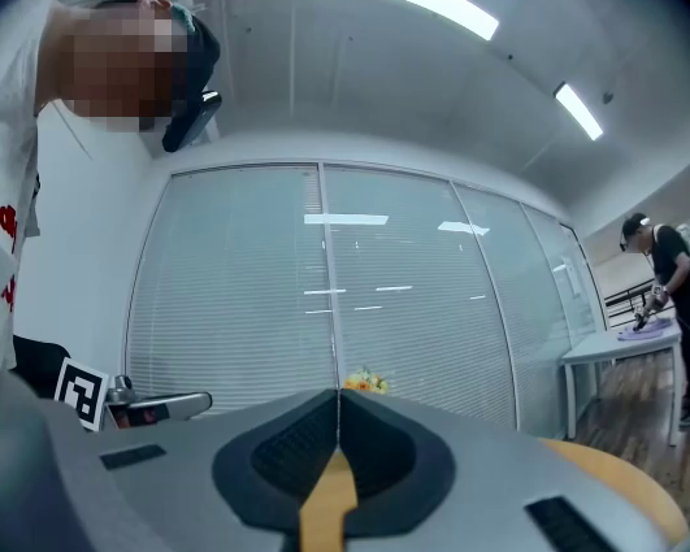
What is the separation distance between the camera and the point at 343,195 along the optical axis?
3.804 ft

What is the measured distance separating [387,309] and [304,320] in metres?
0.391

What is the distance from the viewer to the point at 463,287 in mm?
1039

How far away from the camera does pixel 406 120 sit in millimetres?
1755

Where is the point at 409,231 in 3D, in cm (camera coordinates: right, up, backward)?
(38.3, 26.5, -112.8)

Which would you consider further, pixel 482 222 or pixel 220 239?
pixel 482 222

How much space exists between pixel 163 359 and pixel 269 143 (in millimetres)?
1537

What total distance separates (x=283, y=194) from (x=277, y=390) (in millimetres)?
1042

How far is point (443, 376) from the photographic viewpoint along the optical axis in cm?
82.0

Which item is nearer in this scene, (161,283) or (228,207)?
(161,283)

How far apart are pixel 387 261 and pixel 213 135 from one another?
1618 millimetres

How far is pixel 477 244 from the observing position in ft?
3.949

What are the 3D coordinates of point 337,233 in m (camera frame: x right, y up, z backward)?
(-0.041, 0.229, -1.038)

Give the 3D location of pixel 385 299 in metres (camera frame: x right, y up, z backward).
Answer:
(0.195, -0.111, -0.929)

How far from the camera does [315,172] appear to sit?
1221 millimetres

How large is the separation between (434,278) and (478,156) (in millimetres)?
1827

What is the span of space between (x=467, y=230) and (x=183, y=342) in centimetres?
176.8

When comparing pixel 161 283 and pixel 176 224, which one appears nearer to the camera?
pixel 161 283

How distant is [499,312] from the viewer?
102.4 centimetres

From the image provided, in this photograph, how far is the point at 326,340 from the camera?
2.660ft

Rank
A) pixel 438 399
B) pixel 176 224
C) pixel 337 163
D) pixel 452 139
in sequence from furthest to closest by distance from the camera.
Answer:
1. pixel 452 139
2. pixel 337 163
3. pixel 176 224
4. pixel 438 399

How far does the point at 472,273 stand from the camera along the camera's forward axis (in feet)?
3.593

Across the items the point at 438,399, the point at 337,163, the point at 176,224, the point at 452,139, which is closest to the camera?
the point at 438,399
